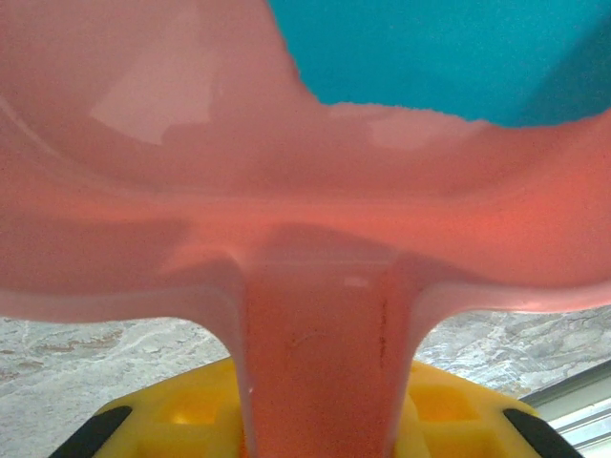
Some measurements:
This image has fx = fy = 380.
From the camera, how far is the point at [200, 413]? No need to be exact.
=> 7 cm
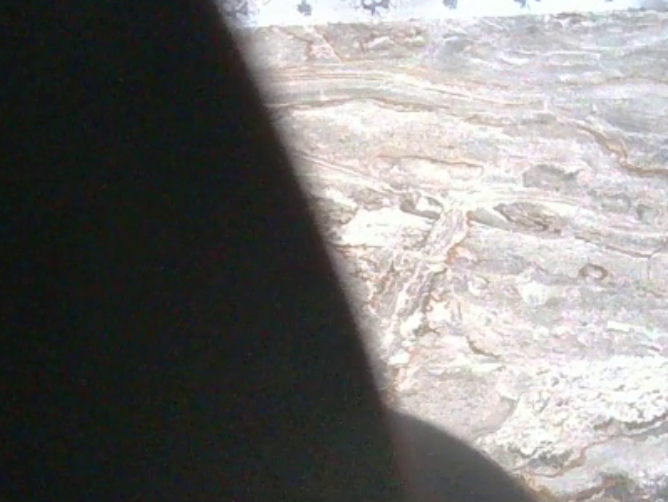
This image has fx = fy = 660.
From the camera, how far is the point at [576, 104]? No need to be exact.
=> 46 cm
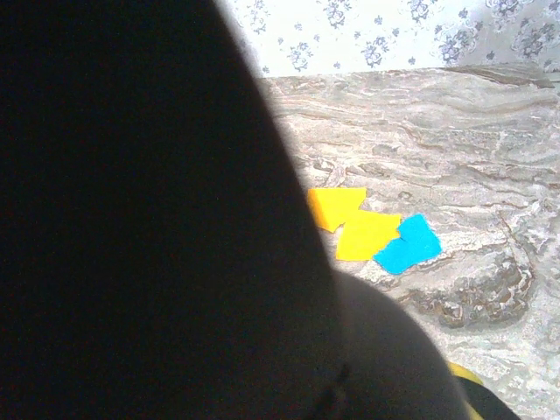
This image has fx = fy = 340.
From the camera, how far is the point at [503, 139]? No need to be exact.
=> 43 cm
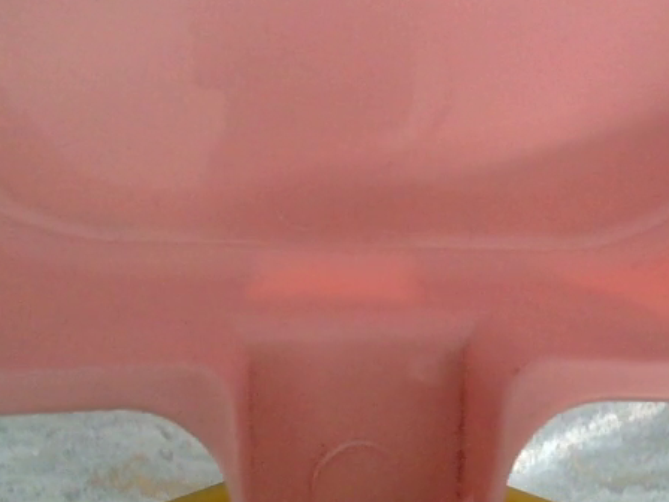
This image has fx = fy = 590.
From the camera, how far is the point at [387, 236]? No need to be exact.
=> 8 cm
